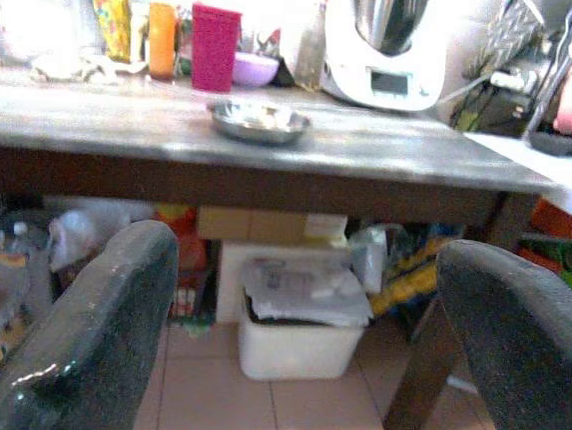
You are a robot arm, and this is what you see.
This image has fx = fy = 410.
[request] What is the depth value of the orange bottle seen at column 163, row 40? A rough figure will do. Tell me briefly.
[reply] Roughly 81 cm.
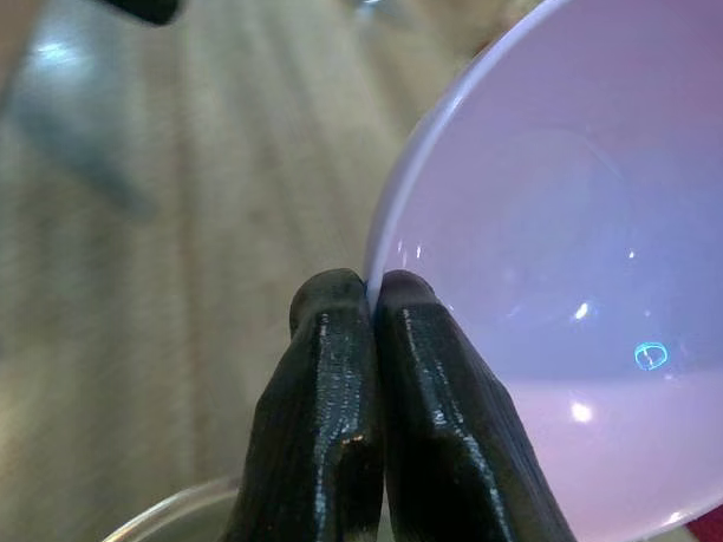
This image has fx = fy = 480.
[request] What is the depth value of the spot at pixel column 566, row 158? A rough figure will do. Tell me briefly.
[reply] Roughly 13 cm.
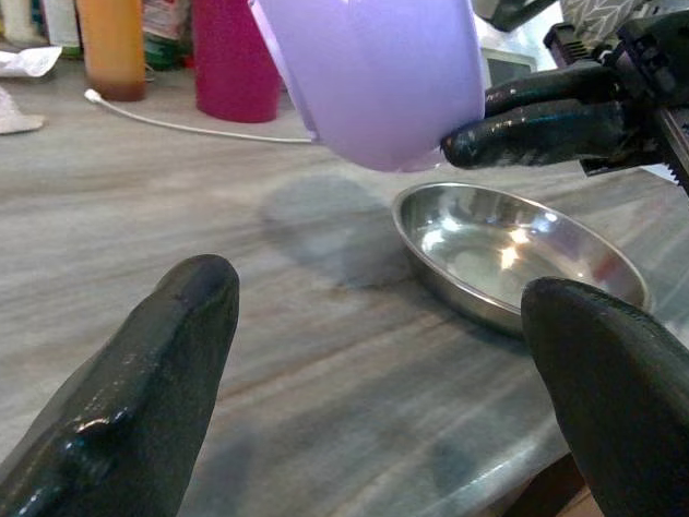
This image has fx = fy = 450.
[request] What is the depth value of the steel plate seen at column 511, row 253? A rough figure will do. Tell me briefly.
[reply] Roughly 30 cm.
